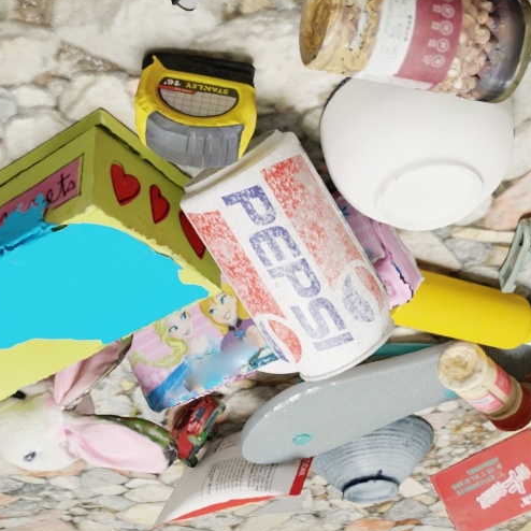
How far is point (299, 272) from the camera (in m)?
0.546
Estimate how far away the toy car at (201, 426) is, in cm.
88.8
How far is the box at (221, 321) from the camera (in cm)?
68.4
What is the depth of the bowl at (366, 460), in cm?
96.1
